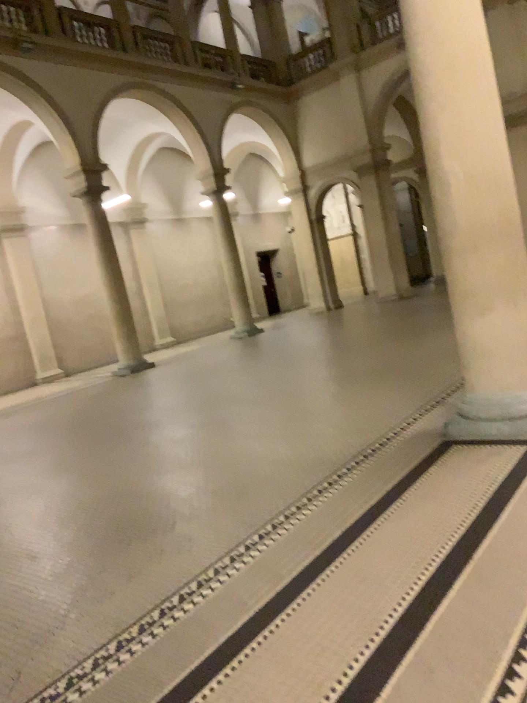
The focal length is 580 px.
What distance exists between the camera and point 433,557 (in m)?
2.61

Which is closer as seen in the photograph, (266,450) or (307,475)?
(307,475)

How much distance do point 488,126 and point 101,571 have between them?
3589 millimetres

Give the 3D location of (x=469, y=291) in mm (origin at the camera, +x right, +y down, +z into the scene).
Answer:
(1422, -362, 4008)

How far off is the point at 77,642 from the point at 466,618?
65.3 inches

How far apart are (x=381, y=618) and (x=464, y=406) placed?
2.22 metres

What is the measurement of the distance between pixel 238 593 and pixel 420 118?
3244 millimetres

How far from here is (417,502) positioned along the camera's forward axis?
10.6 feet

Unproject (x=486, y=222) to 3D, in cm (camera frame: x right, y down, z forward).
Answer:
(149, -81, 390)

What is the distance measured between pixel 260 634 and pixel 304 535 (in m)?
0.91

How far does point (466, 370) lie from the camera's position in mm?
4145

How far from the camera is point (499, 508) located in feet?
9.73

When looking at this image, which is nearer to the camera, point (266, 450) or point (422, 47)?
point (422, 47)

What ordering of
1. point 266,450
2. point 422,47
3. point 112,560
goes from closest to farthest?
point 112,560 < point 422,47 < point 266,450

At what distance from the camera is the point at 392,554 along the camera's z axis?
8.93ft

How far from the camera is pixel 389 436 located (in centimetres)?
457

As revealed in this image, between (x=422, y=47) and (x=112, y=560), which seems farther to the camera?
(x=422, y=47)

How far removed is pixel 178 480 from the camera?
4512 millimetres

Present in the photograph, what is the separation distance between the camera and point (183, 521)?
3.71 m

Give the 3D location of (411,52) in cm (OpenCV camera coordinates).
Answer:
(100, -195, 391)

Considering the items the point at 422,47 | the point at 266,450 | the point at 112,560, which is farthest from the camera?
the point at 266,450

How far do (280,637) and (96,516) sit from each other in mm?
2228

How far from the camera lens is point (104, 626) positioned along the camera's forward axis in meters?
2.66
